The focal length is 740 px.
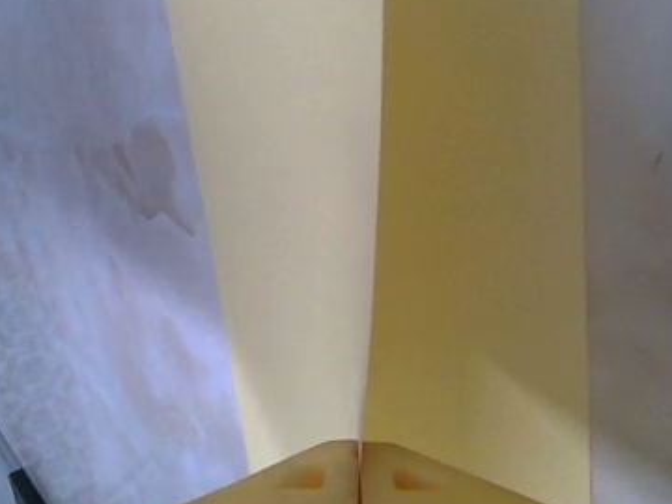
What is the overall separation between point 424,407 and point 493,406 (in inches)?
0.67

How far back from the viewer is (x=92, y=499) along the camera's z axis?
37.7cm

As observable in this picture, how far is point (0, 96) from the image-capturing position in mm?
293

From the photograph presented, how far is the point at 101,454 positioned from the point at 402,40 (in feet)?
0.928

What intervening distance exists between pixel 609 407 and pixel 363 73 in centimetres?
5.9

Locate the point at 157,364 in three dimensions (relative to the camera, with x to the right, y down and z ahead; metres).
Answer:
(-0.055, 0.035, 0.231)

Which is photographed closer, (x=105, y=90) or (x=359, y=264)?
(x=359, y=264)

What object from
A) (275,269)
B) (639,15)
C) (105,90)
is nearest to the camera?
(639,15)

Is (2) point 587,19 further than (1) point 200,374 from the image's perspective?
No

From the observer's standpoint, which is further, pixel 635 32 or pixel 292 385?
pixel 292 385

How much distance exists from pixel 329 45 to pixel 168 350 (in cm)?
13.0

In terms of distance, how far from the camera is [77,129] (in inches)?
8.99

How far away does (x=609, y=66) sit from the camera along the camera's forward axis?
7.8cm

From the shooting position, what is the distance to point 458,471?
0.083m

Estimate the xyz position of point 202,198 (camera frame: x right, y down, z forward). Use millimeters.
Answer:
(-31, -12, 170)

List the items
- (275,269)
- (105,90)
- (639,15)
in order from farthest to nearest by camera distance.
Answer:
(105,90)
(275,269)
(639,15)

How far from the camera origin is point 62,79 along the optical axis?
22.5cm

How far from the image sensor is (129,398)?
270 mm

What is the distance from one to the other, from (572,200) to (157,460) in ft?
0.703

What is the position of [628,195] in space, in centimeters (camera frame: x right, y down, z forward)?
(3.3, -0.6, 8.1)

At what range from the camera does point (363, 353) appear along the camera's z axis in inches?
5.32

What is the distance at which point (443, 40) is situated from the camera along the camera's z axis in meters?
0.096

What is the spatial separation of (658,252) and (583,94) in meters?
0.020
